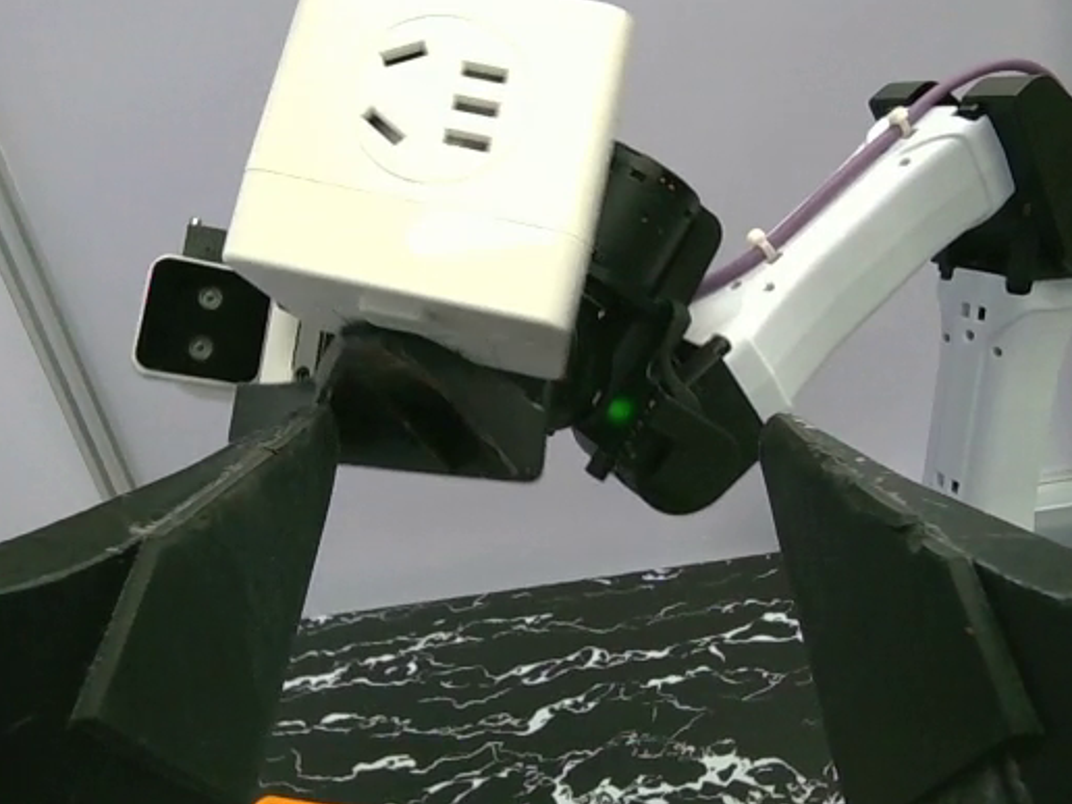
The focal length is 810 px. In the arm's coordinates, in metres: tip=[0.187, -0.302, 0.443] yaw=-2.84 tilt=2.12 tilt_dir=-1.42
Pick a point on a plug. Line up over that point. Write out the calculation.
Plug: pixel (422, 188)
Where the gripper would land: (551, 440)
Gap right in the image: about -0.009 m
Gap up in the image: about -0.006 m (as if seen from straight overhead; perspective puts the point's pixel above the landing spot)
Image right, in the arm's axes = (cos(yaw), sin(yaw)) = (cos(-2.84), sin(-2.84)) = (-0.955, -0.297)
Image up, in the arm's axes = (-sin(yaw), cos(yaw)) = (0.297, -0.955)
Move = gap right * image right + gap up * image up = -0.009 * (-0.955, -0.297) + (-0.006) * (0.297, -0.955) = (0.007, 0.008) m
New position = tip + move = (0.187, -0.302) + (0.007, 0.008) = (0.194, -0.294) m
Distance to move = sqrt(0.007^2 + 0.008^2) = 0.011 m
Lined up before moving (within 0.02 m)? 0.011 < 0.02, so yes
